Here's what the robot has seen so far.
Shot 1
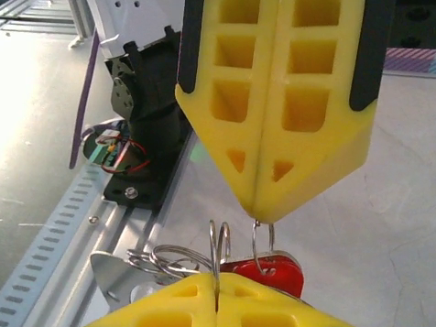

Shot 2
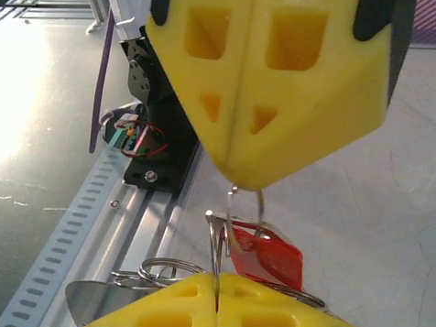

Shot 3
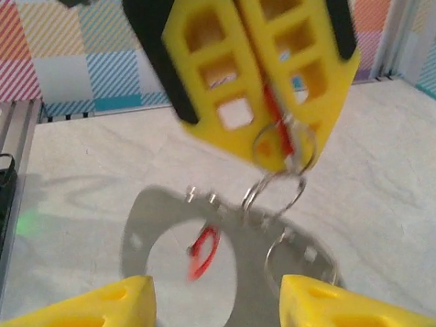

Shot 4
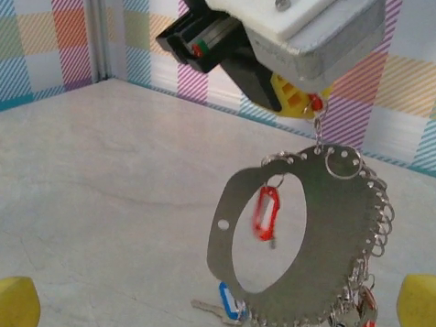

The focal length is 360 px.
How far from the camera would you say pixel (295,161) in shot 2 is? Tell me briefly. 7.4 cm or so.
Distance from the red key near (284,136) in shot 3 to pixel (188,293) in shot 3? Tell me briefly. ~27.4 cm
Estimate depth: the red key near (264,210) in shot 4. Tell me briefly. Looks like 28.9 cm.
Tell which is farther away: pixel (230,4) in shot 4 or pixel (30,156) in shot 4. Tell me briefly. Pixel (30,156) in shot 4 is the farther one.
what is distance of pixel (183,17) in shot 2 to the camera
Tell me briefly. Looks like 7.5 cm.
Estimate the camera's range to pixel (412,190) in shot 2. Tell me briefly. Somewhere near 37.2 cm.
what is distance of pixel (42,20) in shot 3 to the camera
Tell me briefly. The depth is 56.5 cm.
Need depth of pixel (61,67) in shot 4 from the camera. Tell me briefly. 88.8 cm or so.
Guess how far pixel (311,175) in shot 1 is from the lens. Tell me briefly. About 8.4 cm.
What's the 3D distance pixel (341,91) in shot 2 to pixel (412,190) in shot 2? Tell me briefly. About 36.1 cm, straight-line.
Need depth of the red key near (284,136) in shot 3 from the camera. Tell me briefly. 10.4 cm.
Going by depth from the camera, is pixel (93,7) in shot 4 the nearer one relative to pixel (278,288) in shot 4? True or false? False.
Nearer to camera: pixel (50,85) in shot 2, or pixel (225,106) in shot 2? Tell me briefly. Pixel (225,106) in shot 2 is closest.
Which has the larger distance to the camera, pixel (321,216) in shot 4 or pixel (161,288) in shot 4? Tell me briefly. That's pixel (161,288) in shot 4.
